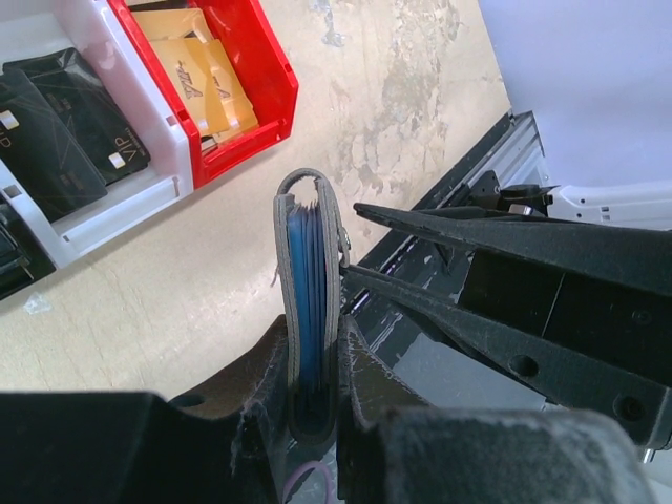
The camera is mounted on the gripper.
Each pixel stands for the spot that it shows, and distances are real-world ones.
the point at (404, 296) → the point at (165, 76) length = 254 millimetres
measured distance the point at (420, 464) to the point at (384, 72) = 590 millimetres
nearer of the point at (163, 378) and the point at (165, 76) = the point at (165, 76)
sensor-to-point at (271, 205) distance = 446 millimetres
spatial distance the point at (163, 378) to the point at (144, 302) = 73 millimetres
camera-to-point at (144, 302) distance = 365 millimetres
